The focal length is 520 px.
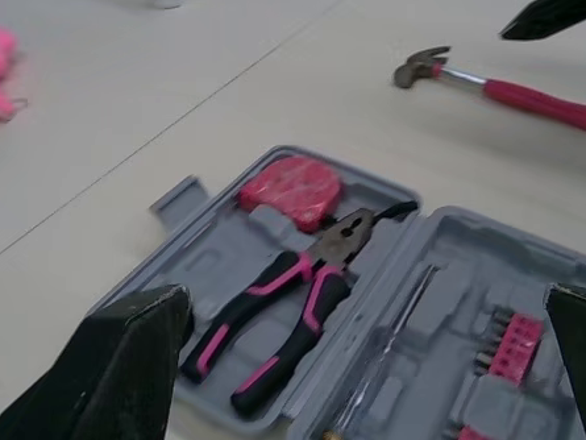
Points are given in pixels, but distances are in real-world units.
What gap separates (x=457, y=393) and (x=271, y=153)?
214mm

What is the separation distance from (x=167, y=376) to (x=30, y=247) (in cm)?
29.2

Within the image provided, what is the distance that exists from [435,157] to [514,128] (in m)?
0.09

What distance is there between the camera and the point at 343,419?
238 mm

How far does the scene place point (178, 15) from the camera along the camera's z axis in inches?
23.82

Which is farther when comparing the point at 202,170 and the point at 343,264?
the point at 202,170

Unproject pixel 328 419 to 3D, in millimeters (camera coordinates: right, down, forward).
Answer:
(17, 93, 238)

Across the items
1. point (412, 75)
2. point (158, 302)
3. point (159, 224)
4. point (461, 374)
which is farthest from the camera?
point (412, 75)

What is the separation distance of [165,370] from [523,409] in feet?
0.70

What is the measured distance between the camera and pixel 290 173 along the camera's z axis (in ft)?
1.19

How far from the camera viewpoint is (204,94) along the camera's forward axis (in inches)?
18.85

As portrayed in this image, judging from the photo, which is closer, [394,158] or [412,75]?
[394,158]

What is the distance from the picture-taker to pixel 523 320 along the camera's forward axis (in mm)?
270

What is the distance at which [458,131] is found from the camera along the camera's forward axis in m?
0.43

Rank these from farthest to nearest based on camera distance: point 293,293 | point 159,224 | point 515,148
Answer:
1. point 515,148
2. point 159,224
3. point 293,293

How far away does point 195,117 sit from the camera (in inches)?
17.74

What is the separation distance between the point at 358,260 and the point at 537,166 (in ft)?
0.61

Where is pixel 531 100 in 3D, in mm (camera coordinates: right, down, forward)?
(208, -104, 445)

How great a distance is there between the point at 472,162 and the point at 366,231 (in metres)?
0.13

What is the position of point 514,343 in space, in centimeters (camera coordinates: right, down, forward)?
(11.6, 6.4, 26.2)

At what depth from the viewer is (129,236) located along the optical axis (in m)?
0.34

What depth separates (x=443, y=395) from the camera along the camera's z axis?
0.25 m

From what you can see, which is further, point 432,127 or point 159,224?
point 432,127
